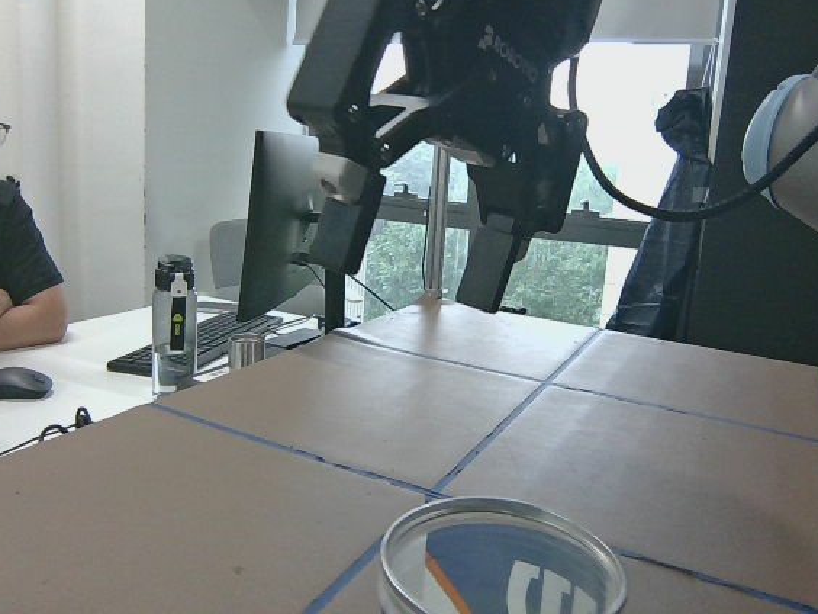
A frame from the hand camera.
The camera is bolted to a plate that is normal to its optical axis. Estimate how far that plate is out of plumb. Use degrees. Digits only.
13
